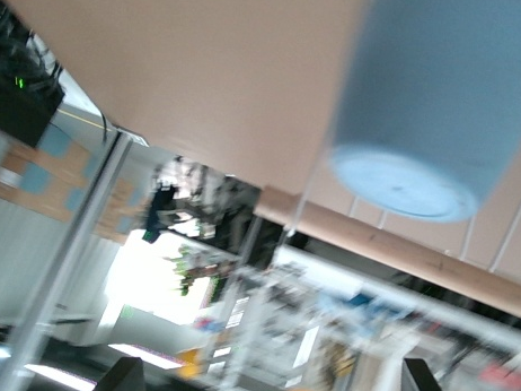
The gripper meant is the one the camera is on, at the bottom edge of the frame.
In the photo, the cup near [459, 67] is found to the right of the gripper.
